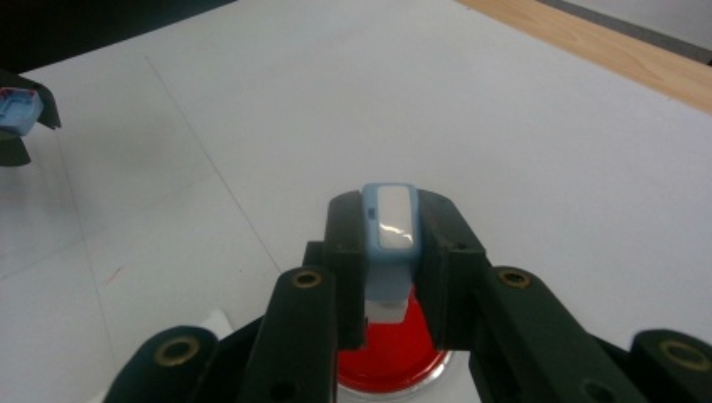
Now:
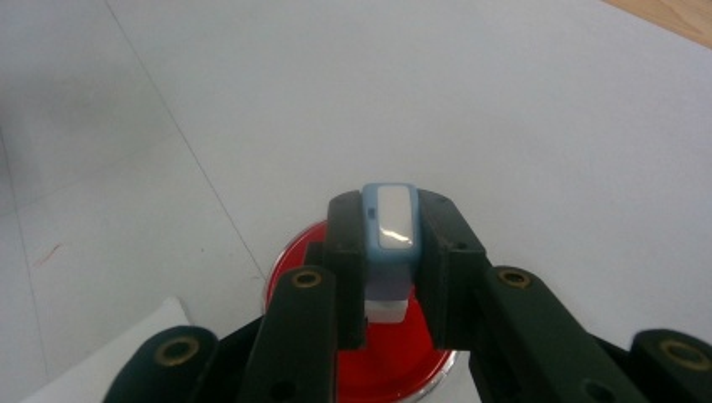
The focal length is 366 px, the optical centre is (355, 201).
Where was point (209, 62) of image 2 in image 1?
[239, 112]
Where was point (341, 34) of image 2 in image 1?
[352, 86]
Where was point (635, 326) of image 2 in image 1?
[604, 327]
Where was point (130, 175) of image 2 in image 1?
[177, 209]
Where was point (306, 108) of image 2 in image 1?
[324, 150]
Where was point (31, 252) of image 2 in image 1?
[97, 274]
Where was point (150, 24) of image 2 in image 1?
[188, 80]
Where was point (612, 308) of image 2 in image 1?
[584, 313]
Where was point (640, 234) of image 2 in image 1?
[608, 251]
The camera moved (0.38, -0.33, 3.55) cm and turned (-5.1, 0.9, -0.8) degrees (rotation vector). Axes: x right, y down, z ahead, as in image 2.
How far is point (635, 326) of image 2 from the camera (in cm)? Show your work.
Same point in image 1: (604, 327)
Lens distortion: small
Corrected for the turn = (604, 327) rotated by (5.1, -0.9, 0.8) degrees = (588, 294)
Shift in x = 588 − 635 = -47 px
Pixels from centre = 588 − 355 = 233 px
Depth = (focal length × move right − pixels from centre × move ahead) / shift = (366 × 0.38 − 233 × 3.55) / (-47) = (139.08 − 827.15) / (-47) = -688.07 / (-47) = 14.6 cm
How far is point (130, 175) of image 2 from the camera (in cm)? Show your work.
Same point in image 1: (177, 209)
Lens distortion: small
Corrected for the turn = (177, 209) rotated by (5.1, -0.9, 0.8) degrees = (170, 174)
Shift in x = 170 − 130 = 40 px
Pixels from centre = 170 − 355 = -185 px
Depth = (focal length × move right − pixels from centre × move ahead) / shift = (366 × 0.38 − (-185) × 3.55) / 40 = (139.08 − (-656.75)) / 40 = 795.83 / 40 = 19.9 cm
